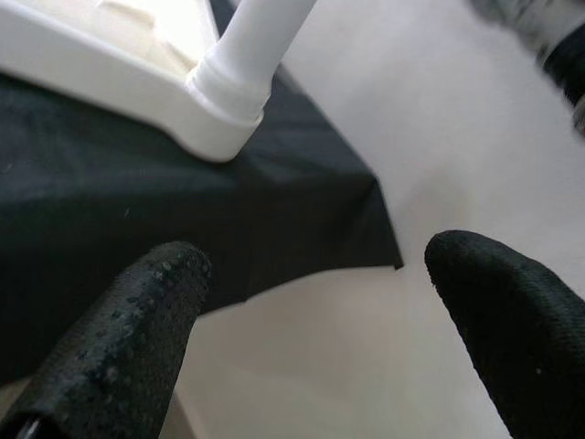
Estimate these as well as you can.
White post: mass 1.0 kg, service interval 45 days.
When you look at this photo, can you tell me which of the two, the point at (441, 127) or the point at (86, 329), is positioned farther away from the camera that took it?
It's the point at (441, 127).
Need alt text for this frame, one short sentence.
Two dark gripper fingers in front of a white post and frame on a black-covered surface.
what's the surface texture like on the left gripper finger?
Dark and bumpy, with small speckles
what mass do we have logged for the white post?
1.0 kg
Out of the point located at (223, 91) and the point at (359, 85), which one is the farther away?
The point at (359, 85) is farther.
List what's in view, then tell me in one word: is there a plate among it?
No
